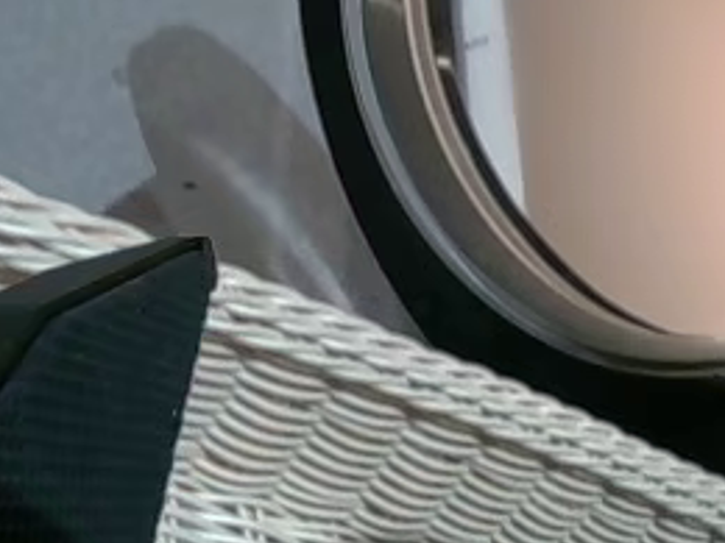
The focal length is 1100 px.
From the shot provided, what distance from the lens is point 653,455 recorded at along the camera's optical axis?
12.52 inches

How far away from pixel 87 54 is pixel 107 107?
4.4 cm

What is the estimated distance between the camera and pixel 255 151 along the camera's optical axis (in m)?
0.799

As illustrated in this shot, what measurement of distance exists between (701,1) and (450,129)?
10.4 cm

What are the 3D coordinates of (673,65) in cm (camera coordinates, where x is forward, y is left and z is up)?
(35.1, -10.3, 6.8)

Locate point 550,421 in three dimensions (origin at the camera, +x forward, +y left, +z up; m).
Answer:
(0.294, -0.051, -0.040)

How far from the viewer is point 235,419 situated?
10.75 inches

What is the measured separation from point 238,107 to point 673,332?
1.620ft

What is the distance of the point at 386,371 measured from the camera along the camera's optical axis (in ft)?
0.872

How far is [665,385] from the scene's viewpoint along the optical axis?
1.432ft

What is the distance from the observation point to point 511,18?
1.239 ft

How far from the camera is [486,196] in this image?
39.8 cm

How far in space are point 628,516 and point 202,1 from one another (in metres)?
0.626

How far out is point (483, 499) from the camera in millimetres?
309

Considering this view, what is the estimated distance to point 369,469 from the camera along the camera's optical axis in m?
0.292

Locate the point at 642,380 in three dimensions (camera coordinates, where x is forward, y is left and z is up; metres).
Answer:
(0.441, -0.114, -0.045)

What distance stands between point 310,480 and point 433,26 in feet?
0.605

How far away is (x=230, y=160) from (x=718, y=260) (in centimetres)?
47.6
